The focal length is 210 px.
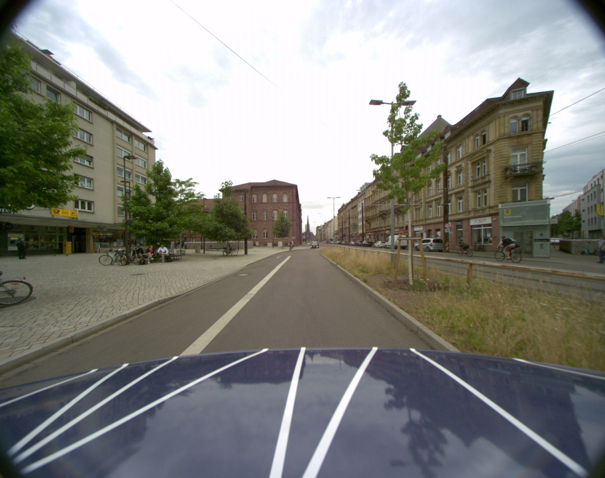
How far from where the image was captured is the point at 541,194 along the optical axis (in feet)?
68.8

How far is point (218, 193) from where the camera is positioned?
21943 mm

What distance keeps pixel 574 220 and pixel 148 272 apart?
114922mm

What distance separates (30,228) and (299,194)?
55.2 meters

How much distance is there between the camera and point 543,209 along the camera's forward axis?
16.5m

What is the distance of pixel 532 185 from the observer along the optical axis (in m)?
21.2

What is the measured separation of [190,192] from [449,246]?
34.6 metres

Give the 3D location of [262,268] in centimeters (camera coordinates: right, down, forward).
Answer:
(-260, 168, 1331)

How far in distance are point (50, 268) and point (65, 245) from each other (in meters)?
14.9

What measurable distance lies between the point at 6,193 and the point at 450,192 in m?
37.8

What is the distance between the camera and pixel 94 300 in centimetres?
612

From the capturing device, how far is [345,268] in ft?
36.0

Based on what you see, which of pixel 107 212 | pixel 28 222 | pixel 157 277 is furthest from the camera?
pixel 107 212

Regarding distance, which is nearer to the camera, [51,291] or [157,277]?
[51,291]

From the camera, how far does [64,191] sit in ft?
19.9

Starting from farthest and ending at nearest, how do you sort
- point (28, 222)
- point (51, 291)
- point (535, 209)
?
point (28, 222) > point (535, 209) > point (51, 291)

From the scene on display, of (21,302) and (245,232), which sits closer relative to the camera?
(21,302)

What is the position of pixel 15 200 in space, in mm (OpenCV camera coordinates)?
(-6654, -939, 4913)

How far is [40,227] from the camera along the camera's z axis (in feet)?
75.7

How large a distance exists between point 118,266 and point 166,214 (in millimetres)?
5132

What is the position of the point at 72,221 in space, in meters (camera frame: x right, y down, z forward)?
(-23.27, -1.97, 21.36)

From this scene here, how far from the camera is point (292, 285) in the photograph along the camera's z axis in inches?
314

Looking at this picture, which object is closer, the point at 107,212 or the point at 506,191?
the point at 506,191
